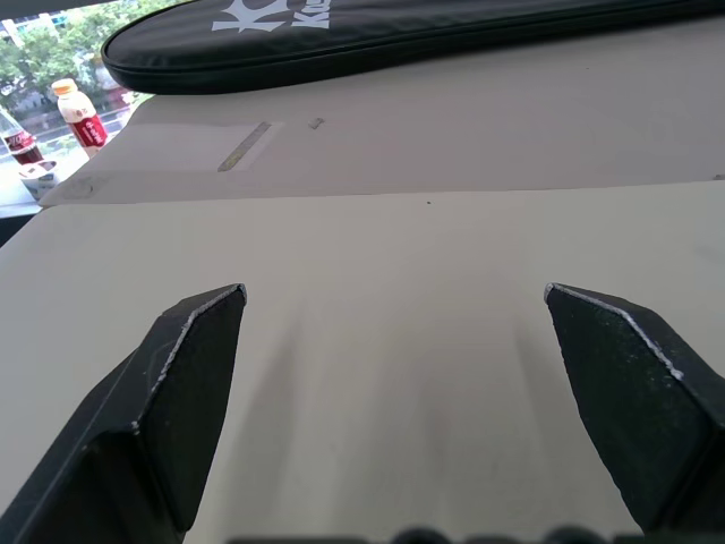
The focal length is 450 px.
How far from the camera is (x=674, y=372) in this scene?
63 mm

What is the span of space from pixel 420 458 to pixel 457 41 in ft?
1.015

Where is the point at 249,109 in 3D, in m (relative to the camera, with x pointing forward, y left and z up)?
(0.311, 0.081, 0.114)

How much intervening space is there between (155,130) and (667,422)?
325 mm

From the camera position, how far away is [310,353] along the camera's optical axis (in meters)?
0.142

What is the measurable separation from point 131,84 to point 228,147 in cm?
13.8

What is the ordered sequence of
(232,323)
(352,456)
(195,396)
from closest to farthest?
(195,396) → (232,323) → (352,456)

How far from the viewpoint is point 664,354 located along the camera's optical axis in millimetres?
66

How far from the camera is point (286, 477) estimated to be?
0.116 m

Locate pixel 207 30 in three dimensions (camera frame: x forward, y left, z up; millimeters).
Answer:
(358, 127, 196)

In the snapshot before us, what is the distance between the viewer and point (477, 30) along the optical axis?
32.3cm

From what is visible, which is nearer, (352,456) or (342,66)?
(352,456)

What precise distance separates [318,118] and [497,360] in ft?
0.708

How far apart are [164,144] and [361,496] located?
0.258 metres

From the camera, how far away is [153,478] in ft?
0.200

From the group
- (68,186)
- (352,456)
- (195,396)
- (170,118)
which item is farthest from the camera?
(170,118)

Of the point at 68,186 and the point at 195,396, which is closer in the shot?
the point at 195,396

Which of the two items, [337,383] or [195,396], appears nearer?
[195,396]

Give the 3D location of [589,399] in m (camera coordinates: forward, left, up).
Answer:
(0.084, -0.043, -0.024)

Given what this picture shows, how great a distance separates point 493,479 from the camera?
10.4cm

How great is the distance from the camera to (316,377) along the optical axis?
136 millimetres

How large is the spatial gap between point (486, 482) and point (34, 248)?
0.221 metres

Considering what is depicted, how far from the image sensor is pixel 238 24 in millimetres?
358
